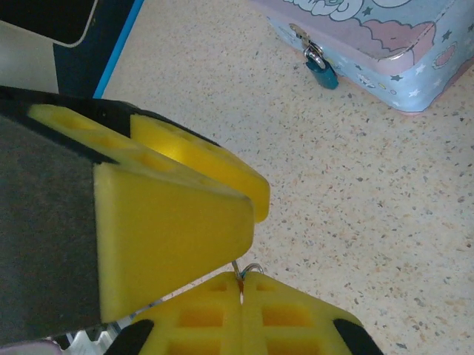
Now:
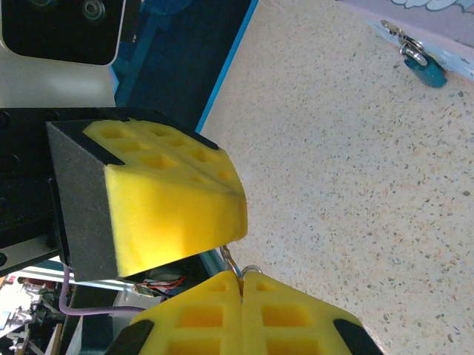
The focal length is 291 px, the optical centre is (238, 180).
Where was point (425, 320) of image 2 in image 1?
[336, 290]
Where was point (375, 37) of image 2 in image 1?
[275, 39]
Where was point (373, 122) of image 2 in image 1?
[279, 117]
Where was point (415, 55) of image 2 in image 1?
[317, 59]
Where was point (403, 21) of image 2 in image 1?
[311, 27]
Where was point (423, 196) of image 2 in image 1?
[327, 183]
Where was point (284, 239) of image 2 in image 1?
hidden
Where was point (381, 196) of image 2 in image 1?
[291, 186]
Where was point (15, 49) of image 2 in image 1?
moved
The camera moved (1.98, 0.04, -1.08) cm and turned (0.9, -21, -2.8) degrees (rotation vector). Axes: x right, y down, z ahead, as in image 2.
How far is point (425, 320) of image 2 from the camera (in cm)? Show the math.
Match in image 1: (336, 290)
Lens distortion: small
With the camera's turn undone = (336, 290) rotated by (-0.9, 21, 2.8) degrees = (472, 330)
Shift in x = 472 - 425 = 47 px
Pixels from centre = 472 - 238 = 234 px
Depth = (focal length × move right - pixels from centre × move ahead) / shift = (291 × 1.98 - 234 × (-1.08)) / 47 = (576.18 - (-252.72)) / 47 = 828.9 / 47 = 17.6 cm
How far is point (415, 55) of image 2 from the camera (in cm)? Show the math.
Match in image 1: (317, 59)
Lens distortion: small
With the camera's turn undone = (317, 59) rotated by (-0.9, 21, 2.8) degrees = (457, 49)
Shift in x = 457 - 415 = 42 px
Pixels from centre = 457 - 238 = 219 px
Depth = (focal length × move right - pixels from centre × move ahead) / shift = (291 × 1.98 - 219 × (-1.08)) / 42 = (576.18 - (-236.52)) / 42 = 812.7 / 42 = 19.4 cm
